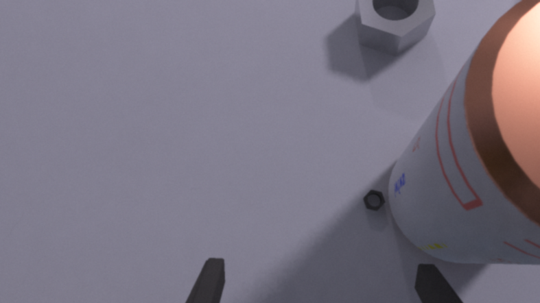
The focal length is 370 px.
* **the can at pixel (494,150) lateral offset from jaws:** right: 0.029 m
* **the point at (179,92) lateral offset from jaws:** left: 0.082 m
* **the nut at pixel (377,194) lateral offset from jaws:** right: 0.032 m
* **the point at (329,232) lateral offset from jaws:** right: 0.008 m
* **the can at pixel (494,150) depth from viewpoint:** 0.078 m
